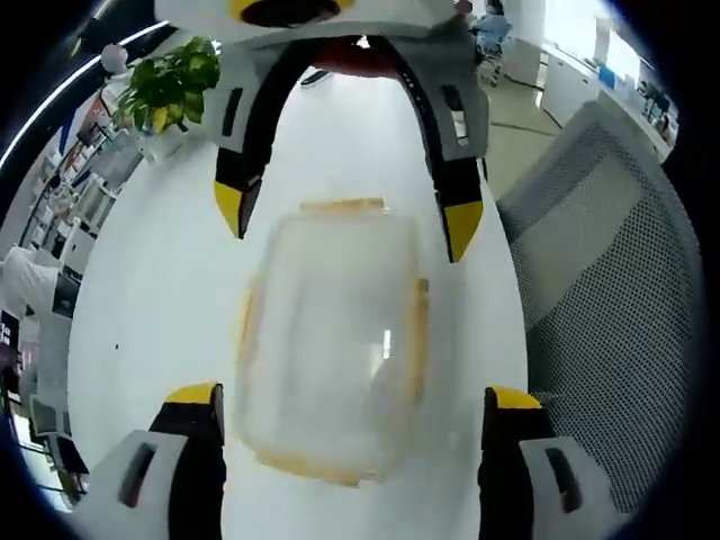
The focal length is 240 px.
What's the spatial distance between the point at (245, 315) and the point at (177, 291)? (Unit: millimetres) Roughly is fine.
Answer: approximately 146 mm
I'm trying to figure out if the point at (245, 315) or the point at (298, 453) is closer to the camera. Which?
Answer: the point at (298, 453)
For the log: distance between the point at (271, 384) and the point at (228, 372)? (Unit: millimetres) Roughly is fine.
Answer: approximately 55 mm
